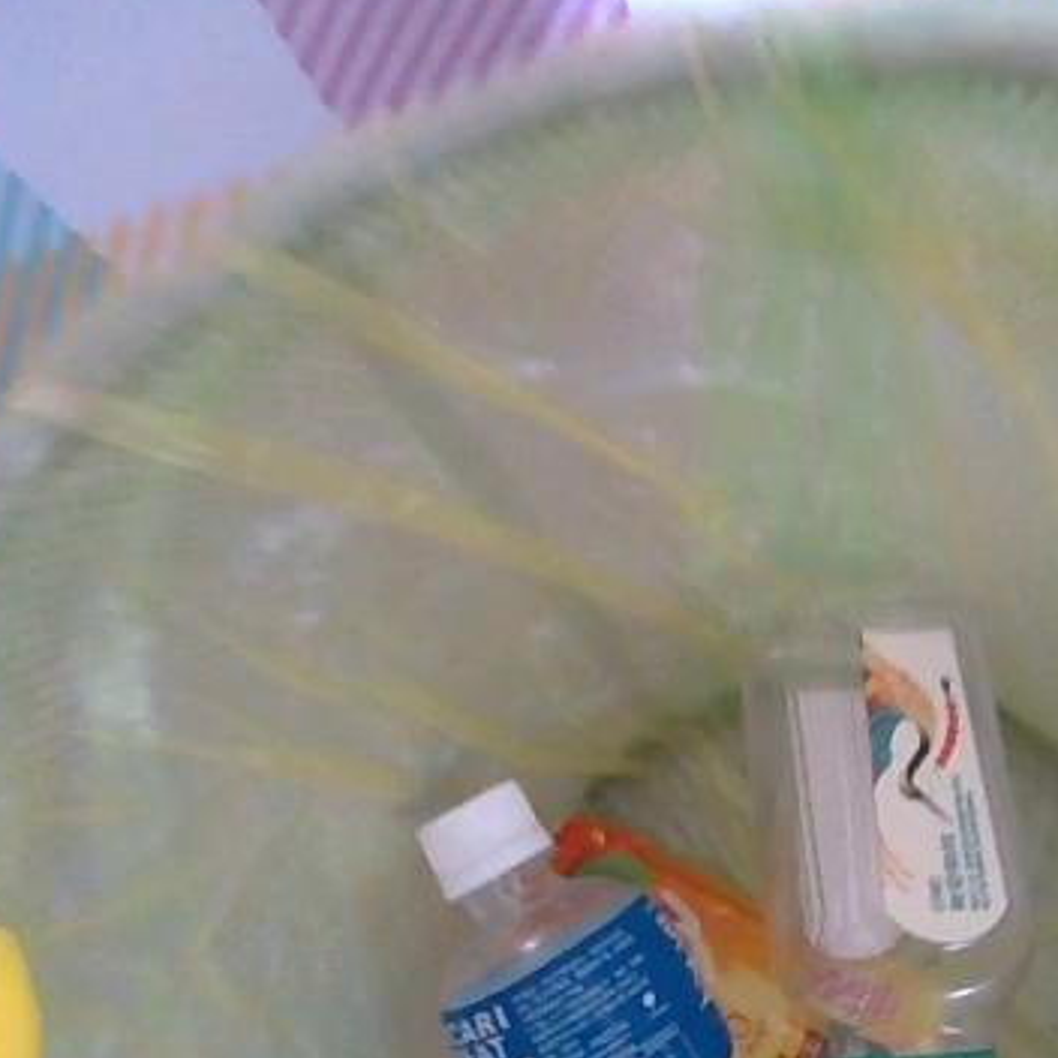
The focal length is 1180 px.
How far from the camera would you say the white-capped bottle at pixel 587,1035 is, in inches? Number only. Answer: 10.9
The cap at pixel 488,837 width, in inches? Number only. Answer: 0.8
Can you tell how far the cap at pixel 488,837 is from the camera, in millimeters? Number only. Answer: 302
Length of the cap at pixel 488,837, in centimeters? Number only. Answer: 3.0
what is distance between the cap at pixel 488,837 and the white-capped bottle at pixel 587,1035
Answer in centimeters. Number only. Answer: 5.4
